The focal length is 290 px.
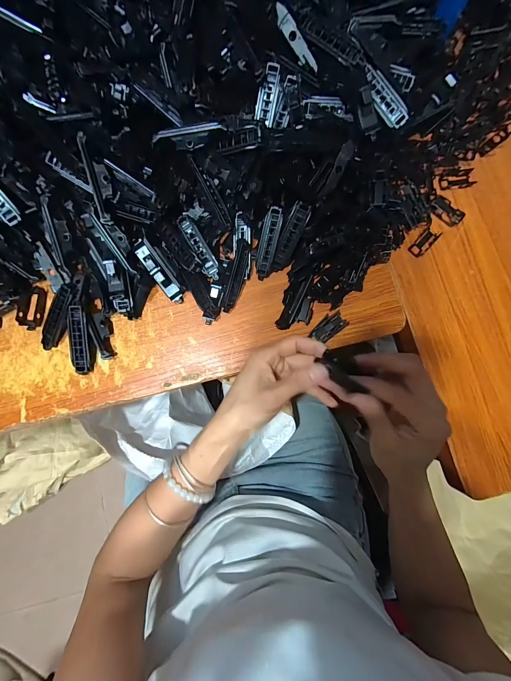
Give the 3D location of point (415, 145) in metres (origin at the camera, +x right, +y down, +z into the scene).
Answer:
(0.194, -0.236, 0.349)

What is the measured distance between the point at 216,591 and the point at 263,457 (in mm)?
154

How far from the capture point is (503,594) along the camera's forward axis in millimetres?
581

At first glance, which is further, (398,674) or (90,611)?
(90,611)

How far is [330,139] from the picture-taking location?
0.295m

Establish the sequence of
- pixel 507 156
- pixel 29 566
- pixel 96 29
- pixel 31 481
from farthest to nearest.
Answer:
pixel 29 566
pixel 31 481
pixel 507 156
pixel 96 29

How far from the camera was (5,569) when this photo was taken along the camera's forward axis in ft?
2.723

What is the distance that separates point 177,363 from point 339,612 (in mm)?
264

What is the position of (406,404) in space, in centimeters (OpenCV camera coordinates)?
(12.2, 5.1, 23.2)

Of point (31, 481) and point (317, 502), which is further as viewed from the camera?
point (31, 481)

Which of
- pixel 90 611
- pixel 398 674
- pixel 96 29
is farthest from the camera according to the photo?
pixel 96 29

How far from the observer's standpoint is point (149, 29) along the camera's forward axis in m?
0.294

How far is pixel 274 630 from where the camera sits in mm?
196

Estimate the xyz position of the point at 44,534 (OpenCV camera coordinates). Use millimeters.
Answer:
(-635, 583, 864)

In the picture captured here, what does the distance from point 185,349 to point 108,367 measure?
3.57 inches

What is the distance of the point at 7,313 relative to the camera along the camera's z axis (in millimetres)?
339

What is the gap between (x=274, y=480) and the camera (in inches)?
15.38

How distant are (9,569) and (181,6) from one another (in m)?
1.297

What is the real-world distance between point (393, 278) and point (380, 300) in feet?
0.113

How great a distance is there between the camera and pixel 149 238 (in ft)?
1.057

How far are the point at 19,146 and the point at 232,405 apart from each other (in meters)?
0.320

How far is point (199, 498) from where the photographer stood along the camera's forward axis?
28.4 cm
